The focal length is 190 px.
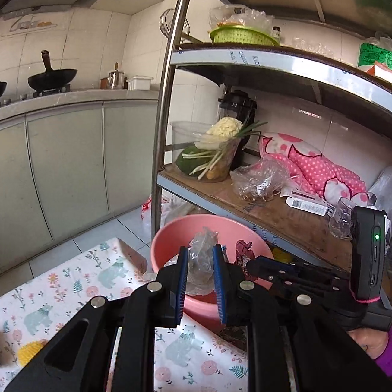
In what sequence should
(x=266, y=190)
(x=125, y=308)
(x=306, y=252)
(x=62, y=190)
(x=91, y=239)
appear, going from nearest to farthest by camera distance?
(x=125, y=308) < (x=306, y=252) < (x=266, y=190) < (x=62, y=190) < (x=91, y=239)

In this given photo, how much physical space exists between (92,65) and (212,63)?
3.966 ft

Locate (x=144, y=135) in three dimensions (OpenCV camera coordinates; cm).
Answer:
(-30.7, -36.4, 104.2)

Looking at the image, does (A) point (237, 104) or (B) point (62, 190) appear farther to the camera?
(B) point (62, 190)

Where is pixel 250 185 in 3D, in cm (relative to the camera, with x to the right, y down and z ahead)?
(13.7, -2.8, 44.9)

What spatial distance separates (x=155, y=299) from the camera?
70 millimetres

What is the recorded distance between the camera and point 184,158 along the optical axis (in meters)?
0.528

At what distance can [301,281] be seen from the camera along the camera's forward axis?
140mm

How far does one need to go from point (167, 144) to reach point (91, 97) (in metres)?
0.490

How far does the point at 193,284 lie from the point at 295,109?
2.440 feet

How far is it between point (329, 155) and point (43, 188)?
1241mm

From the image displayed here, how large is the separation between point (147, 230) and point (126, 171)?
0.368 m

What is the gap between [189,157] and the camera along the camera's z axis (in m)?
0.523

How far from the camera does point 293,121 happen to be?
0.626 metres

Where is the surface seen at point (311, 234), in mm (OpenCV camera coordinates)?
(282, 91, 387)

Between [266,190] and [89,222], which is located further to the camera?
[89,222]

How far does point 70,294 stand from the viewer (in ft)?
0.714

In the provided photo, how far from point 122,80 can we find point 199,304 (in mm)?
1278

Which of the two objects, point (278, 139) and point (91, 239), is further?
point (91, 239)

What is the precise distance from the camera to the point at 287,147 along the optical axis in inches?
23.96

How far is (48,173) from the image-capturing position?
656mm

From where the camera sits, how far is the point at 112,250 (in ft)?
1.028

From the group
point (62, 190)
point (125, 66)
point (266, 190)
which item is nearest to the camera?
point (266, 190)
